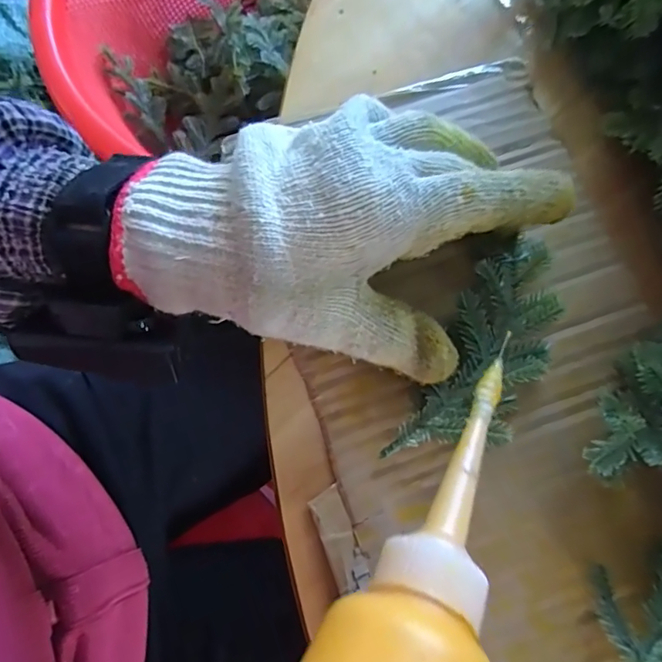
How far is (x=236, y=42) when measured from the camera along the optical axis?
1.596 ft

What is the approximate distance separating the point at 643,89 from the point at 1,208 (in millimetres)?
304

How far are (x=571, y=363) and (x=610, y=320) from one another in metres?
0.030

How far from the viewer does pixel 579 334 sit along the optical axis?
0.241m

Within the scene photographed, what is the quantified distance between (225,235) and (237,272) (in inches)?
0.57

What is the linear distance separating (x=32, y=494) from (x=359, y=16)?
34.6cm

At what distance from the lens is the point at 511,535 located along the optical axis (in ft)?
0.710

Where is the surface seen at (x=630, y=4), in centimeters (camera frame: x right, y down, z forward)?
(14.9, -16.3, 25.0)

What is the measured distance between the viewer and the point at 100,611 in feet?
0.970

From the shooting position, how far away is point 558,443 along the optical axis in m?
0.228

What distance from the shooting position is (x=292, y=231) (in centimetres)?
18.7

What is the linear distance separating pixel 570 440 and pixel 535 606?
0.072 m

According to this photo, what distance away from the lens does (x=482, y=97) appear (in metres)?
0.271

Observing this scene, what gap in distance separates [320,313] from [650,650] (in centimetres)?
17.7

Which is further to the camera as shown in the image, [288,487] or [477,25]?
[477,25]

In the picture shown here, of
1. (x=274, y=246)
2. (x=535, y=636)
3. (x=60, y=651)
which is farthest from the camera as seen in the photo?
(x=60, y=651)

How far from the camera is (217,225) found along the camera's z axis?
0.191 meters

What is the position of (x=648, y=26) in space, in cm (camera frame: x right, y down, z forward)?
(15.6, -14.9, 24.6)

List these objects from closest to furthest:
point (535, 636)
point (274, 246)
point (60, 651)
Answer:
1. point (274, 246)
2. point (535, 636)
3. point (60, 651)

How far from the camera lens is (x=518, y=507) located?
8.61 inches

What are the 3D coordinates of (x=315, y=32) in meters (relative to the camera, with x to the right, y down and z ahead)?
(-0.009, -0.169, 0.284)

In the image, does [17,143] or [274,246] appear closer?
[274,246]

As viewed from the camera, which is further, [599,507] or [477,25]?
[477,25]
